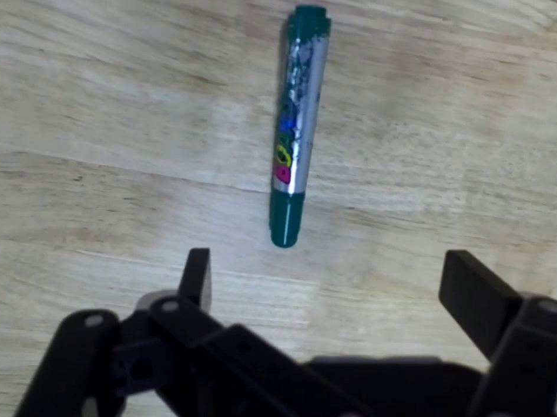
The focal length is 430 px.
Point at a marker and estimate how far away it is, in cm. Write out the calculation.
Position in the image: (299, 117)
Edge pixels: (275, 123), (314, 128)
Size in pixels = √((314 - 275)² + (128 - 123)²) = 39 px
Actual size ≈ 1.9 cm
Depth = focal length × actual size / size in pixels = 430 × 1.9 / 39 = 20.9 cm
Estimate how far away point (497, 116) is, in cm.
22.9
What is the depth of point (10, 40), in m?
0.199
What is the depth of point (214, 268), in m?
0.253
